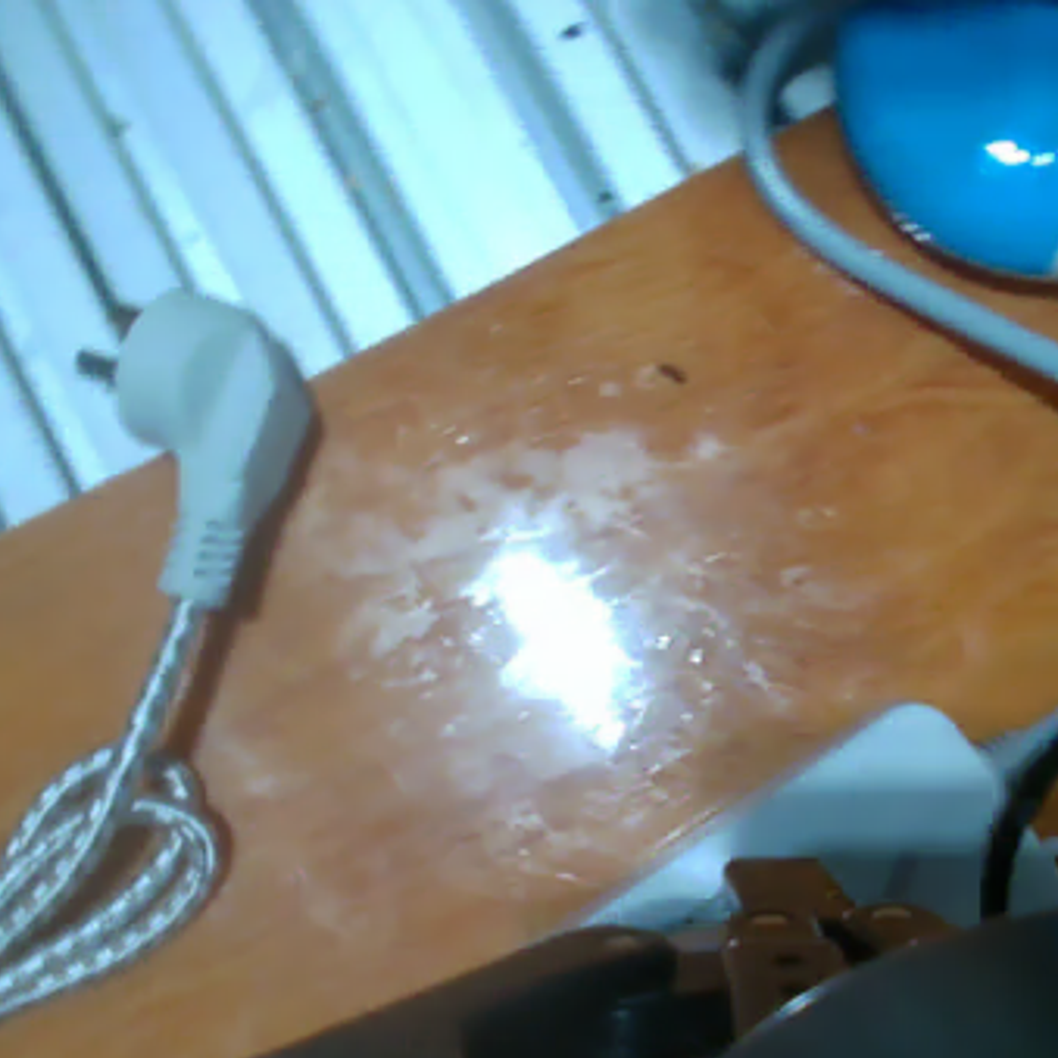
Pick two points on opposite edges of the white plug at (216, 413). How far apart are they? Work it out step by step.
Real size ≈ 5.4 cm
Edge pixels: (189, 295), (246, 541)
Apparent size = √((246 − 189)² + (541 − 295)²) = 253 px
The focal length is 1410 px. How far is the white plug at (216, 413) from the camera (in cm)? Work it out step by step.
Depth = focal length × real size / apparent size = 1410 × 5.4 / 253 = 30.1 cm
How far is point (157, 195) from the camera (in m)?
0.342
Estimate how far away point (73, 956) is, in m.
0.308
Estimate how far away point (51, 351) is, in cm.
33.9
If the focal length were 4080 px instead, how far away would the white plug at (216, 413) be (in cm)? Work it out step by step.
Depth = focal length × real size / apparent size = 4080 × 5.4 / 253 = 87.1 cm
